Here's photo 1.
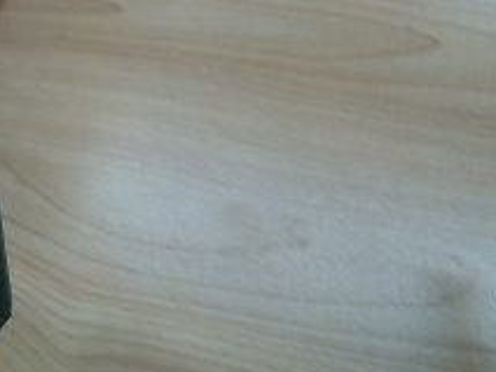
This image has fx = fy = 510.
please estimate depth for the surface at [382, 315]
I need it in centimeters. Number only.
12.1

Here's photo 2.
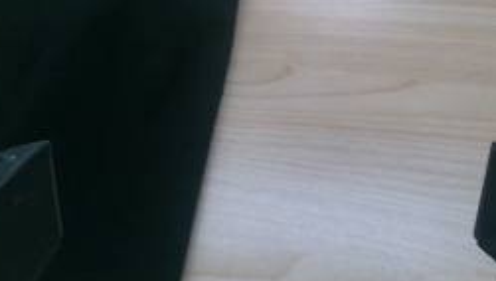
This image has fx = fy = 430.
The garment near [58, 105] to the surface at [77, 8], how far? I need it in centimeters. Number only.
5.1

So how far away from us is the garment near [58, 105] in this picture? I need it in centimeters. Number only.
19.9

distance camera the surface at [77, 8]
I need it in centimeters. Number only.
21.0

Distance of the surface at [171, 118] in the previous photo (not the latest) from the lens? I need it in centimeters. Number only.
14.7

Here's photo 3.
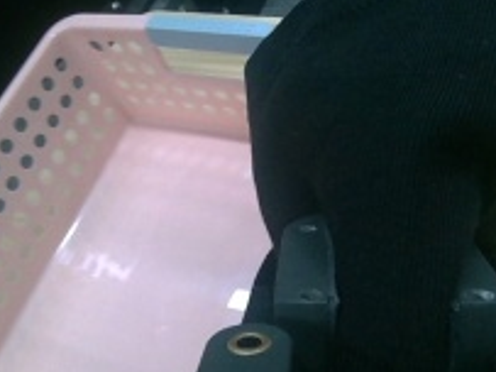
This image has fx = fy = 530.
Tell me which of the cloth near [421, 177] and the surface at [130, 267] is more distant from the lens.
surface at [130, 267]

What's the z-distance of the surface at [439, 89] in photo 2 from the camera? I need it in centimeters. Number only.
22.2

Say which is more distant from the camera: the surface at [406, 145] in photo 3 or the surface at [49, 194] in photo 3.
surface at [49, 194] in photo 3

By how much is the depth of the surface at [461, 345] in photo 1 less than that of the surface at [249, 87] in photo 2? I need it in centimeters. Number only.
10.8

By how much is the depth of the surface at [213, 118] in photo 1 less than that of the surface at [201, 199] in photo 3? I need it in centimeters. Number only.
18.8

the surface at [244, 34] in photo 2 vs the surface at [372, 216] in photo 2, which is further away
surface at [244, 34] in photo 2

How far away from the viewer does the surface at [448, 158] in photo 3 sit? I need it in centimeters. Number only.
7.8

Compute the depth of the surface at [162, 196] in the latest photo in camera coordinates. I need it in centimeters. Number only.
34.6

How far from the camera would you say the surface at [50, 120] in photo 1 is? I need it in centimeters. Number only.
15.2

